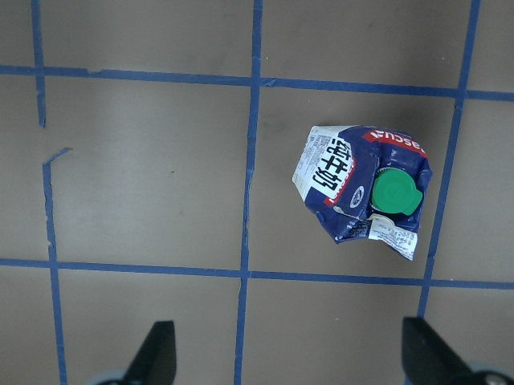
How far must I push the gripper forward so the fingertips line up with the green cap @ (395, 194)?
The remaining forward travel before the fingers are even with the green cap @ (395, 194) is 10.4cm.

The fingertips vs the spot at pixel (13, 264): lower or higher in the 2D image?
In the 2D image, the fingertips appear lower than the spot at pixel (13, 264).

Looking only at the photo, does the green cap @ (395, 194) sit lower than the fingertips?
No.

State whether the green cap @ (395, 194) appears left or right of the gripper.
The green cap @ (395, 194) is positioned to the gripper's right.

